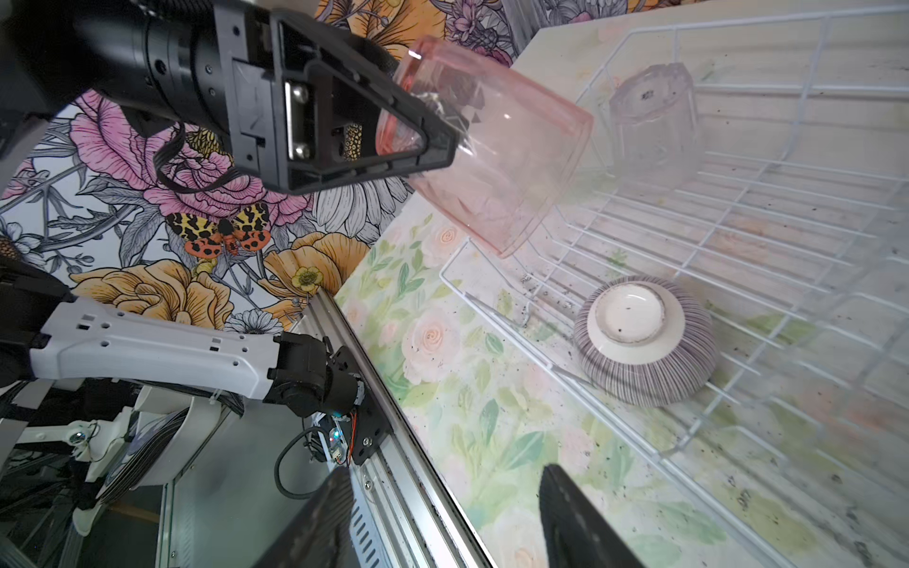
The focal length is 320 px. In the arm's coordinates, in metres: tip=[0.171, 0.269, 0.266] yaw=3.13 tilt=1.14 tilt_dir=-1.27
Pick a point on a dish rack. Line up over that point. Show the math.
Dish rack: pixel (781, 235)
Spot straight below the gripper: (608, 508)
Error right in the picture ≈ 0.199 m
Error up in the picture ≈ 0.193 m
Picture right, in the arm's axes = (cos(yaw), sin(yaw)) = (cos(3.13), sin(3.13)) = (-1.000, 0.012)
Picture up, in the arm's axes = (-sin(yaw), cos(yaw)) = (-0.012, -1.000)
Move = error right × picture right + error up × picture up = 0.199 × (-1.000, 0.012) + 0.193 × (-0.012, -1.000) = (-0.201, -0.191) m
Target = tip + move = (0.171, 0.269) + (-0.201, -0.191) = (-0.030, 0.078) m
Length of the move = √((-0.201)² + (-0.191)²) = 0.277 m
Lined up to begin with (within 0.02 m)? 0.277 ≥ 0.02, so no
